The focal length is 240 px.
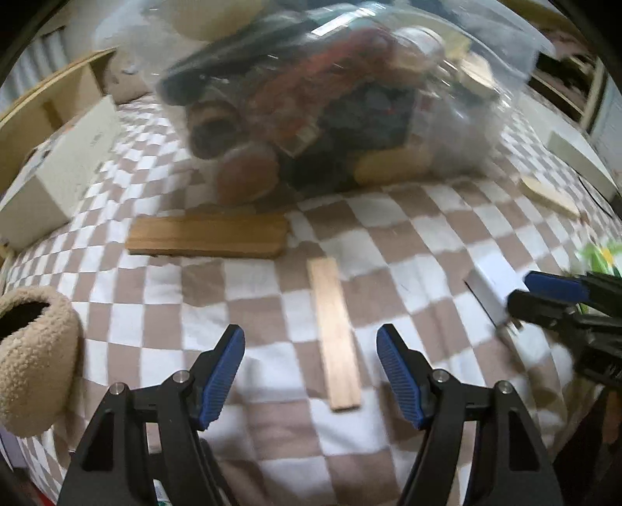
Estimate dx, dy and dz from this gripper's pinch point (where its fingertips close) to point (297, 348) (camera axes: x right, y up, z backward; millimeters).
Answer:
(-6, -12, -1)

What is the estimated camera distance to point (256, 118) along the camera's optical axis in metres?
0.131

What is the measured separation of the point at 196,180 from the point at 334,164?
0.501 feet

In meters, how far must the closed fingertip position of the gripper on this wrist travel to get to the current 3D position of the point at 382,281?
0.056

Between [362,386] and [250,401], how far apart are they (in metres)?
0.063

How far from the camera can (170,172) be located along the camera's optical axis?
0.250 meters

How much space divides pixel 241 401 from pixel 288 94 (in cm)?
18.3

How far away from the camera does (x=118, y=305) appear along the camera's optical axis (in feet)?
0.499

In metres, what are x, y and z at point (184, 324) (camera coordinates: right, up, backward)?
(-0.085, -0.040, -0.144)

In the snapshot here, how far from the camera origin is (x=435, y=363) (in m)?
0.116

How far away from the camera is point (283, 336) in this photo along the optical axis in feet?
0.446

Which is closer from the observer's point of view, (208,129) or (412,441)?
(412,441)

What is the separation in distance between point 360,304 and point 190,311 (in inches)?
4.46

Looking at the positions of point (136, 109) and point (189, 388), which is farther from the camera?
point (136, 109)

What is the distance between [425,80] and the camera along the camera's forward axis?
115 millimetres

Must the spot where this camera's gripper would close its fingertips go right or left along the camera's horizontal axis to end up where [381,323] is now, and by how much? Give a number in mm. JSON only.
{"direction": "right", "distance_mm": 43}

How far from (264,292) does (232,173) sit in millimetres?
95

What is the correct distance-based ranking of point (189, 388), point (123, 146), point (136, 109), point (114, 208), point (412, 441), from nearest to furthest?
point (189, 388), point (412, 441), point (114, 208), point (123, 146), point (136, 109)

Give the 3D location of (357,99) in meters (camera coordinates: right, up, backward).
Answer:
(0.032, 0.110, -0.128)

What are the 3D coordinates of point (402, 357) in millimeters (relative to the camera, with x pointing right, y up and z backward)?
(37, -36, -84)

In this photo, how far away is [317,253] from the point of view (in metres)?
0.164

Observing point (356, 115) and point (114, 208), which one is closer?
point (356, 115)

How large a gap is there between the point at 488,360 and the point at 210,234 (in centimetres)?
22.0

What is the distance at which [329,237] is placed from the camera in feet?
0.560

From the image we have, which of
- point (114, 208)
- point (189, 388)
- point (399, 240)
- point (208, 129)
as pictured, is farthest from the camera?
point (114, 208)

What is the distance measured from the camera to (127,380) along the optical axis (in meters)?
0.119

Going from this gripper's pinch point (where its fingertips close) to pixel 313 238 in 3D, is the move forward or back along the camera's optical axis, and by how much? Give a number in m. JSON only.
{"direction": "forward", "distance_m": 0.041}
